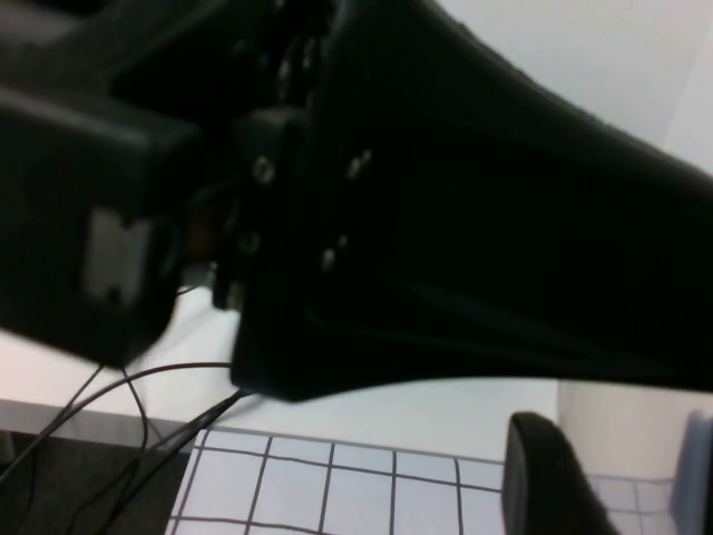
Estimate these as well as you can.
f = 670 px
How much depth separates the surface at (78, 401) from the surface at (630, 90)? A rough figure will do. Tell me briefly.
The difference in camera distance, the surface at (630, 90) minus the surface at (78, 401), is 14 centimeters.
Estimate depth: the surface at (335, 466). A rough figure will do. Tell me briefly.
The distance from the camera to the surface at (335, 466) is 43 centimeters.
Is the surface at (30, 382) farther from the camera than the surface at (519, 478)?
Yes.
